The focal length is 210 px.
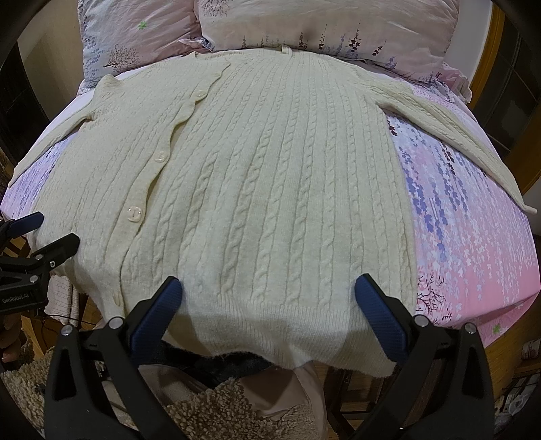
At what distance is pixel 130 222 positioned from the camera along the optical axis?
0.405 feet

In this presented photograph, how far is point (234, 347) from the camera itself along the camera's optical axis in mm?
100

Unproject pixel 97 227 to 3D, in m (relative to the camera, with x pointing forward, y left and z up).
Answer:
(0.121, 0.133, -0.005)

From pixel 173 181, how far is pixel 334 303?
0.134 meters

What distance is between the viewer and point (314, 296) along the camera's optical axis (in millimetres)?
104

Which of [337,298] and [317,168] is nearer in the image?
[337,298]

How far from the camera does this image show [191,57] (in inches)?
12.14

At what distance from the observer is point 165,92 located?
0.222 m

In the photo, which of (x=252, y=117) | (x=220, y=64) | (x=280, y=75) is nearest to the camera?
(x=252, y=117)

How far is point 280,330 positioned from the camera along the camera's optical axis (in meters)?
0.097

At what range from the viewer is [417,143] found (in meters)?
0.183

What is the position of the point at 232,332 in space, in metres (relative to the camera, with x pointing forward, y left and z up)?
(0.098, 0.019, -0.059)

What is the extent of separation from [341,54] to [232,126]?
0.337 meters

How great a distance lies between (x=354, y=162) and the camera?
153mm

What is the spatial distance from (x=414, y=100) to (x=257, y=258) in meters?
0.307

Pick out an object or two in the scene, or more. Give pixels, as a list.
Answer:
- wooden headboard [497,40]

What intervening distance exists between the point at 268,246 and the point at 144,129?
18.6 cm

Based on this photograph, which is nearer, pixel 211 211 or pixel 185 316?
pixel 185 316
